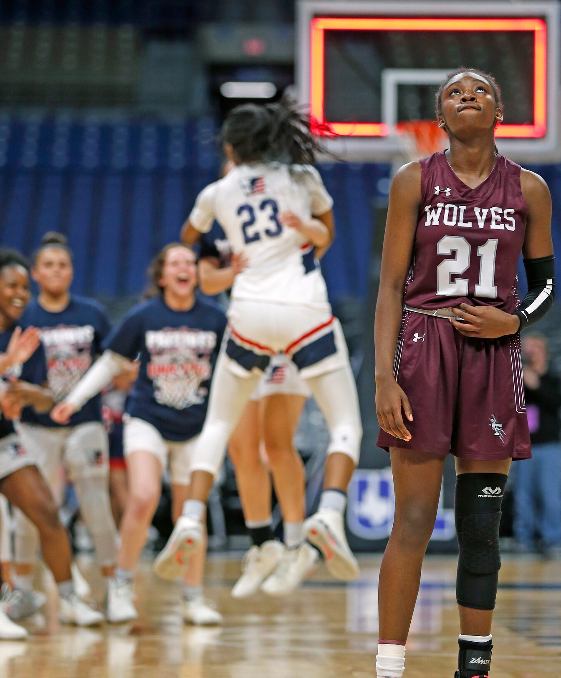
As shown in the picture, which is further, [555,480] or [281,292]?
[555,480]

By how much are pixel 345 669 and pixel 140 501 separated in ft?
10.0

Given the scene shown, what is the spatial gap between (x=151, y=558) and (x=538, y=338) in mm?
4274

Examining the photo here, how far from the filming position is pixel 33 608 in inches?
428

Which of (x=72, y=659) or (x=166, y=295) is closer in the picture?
(x=72, y=659)

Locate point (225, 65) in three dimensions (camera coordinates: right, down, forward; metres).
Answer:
(-1.09, -5.39, 42.32)

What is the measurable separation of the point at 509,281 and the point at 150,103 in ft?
118

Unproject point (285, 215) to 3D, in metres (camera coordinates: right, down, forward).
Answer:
(0.02, -0.54, 9.35)

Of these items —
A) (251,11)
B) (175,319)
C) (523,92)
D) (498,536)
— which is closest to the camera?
(498,536)

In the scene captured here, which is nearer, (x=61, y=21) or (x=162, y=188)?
(x=162, y=188)

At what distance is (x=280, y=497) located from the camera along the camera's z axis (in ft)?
33.7

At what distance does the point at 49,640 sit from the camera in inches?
362

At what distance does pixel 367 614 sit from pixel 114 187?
87.0ft

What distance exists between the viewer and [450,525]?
17032 mm

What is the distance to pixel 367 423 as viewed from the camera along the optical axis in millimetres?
17071

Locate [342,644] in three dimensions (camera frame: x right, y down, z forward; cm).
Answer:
(25, 125, 877)

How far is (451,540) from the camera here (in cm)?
1719

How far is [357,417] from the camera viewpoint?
932cm

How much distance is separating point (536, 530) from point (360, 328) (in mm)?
7645

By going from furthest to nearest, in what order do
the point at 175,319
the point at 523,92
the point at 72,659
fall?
the point at 523,92
the point at 175,319
the point at 72,659

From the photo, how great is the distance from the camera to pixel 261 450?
11.8 meters

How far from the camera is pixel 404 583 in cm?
582

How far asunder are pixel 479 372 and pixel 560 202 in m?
30.5
